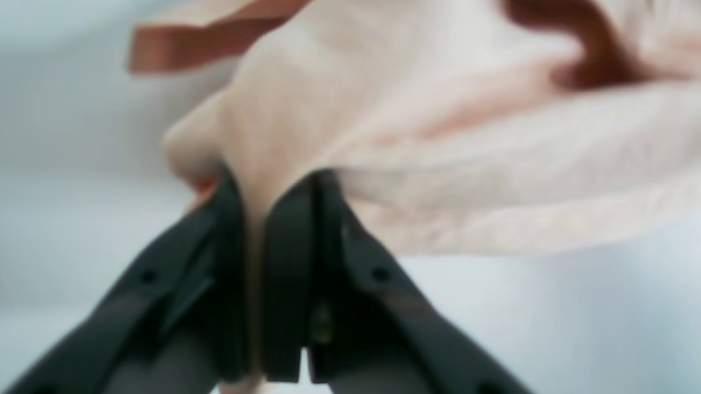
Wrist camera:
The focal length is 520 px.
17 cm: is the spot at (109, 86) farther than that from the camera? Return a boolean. True
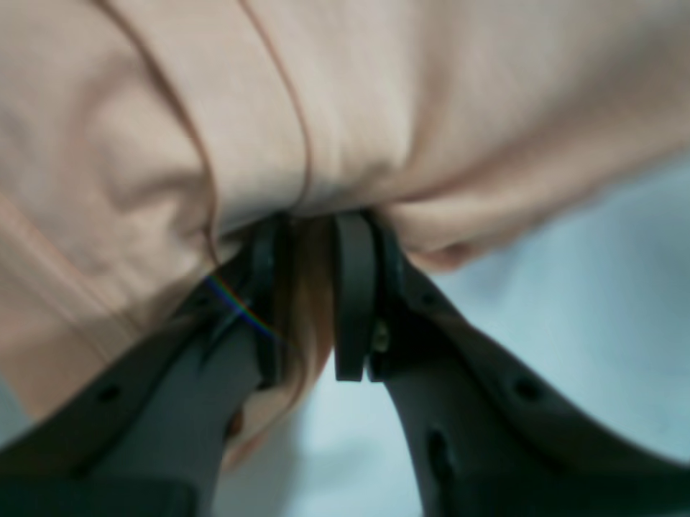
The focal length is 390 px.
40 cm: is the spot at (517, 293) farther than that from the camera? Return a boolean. False
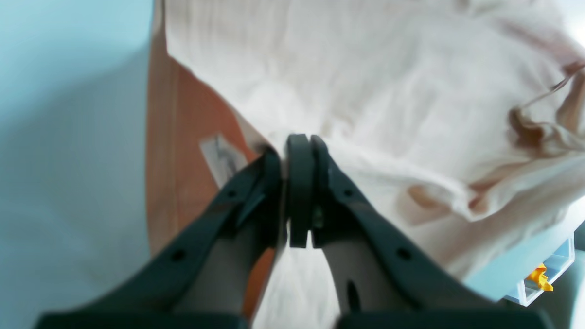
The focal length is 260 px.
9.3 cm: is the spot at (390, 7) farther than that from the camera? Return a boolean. True
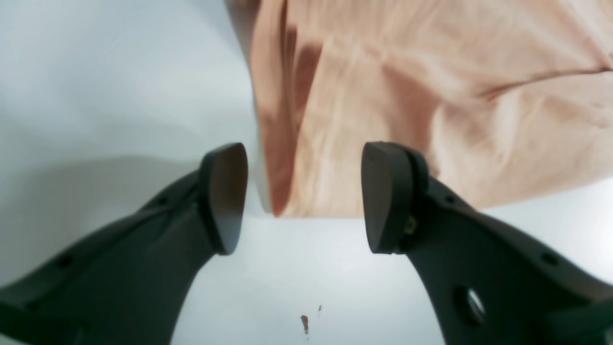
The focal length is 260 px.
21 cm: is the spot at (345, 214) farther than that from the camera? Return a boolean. False
